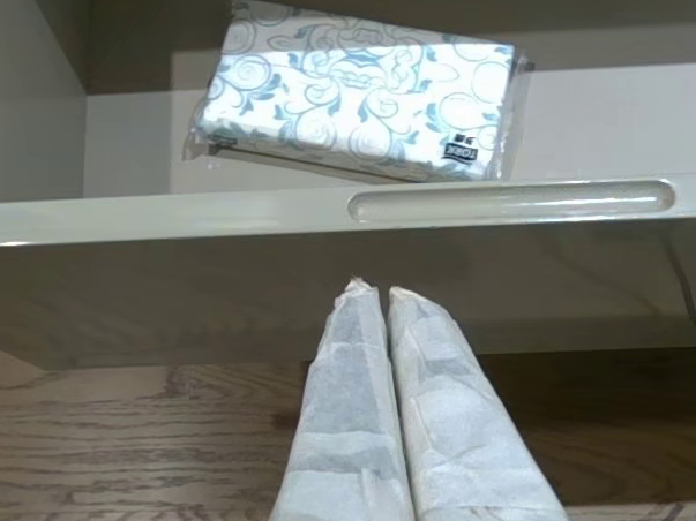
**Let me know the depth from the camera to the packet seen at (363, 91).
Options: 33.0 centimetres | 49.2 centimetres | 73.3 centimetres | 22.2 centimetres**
49.2 centimetres

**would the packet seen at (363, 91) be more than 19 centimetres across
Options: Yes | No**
No

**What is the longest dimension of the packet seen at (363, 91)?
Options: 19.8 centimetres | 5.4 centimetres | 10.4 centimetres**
19.8 centimetres

